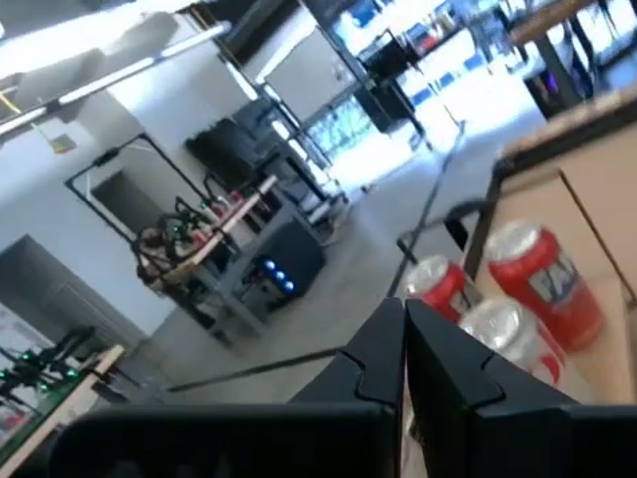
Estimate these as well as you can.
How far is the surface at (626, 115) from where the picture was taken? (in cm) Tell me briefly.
The estimated depth of the surface at (626, 115) from the camera is 69.2 centimetres.
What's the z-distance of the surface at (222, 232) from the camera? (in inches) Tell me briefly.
The estimated depth of the surface at (222, 232) from the camera is 137.8 inches.
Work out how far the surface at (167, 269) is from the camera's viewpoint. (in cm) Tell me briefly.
The camera is separated from the surface at (167, 269) by 349.4 centimetres.
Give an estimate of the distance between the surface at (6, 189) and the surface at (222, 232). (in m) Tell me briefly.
The surface at (222, 232) lies at a distance from the surface at (6, 189) of about 2.207 metres.
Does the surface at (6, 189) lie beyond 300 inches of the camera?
no
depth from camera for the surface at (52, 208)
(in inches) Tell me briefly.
The range from the camera to the surface at (52, 208) is 170.5 inches.
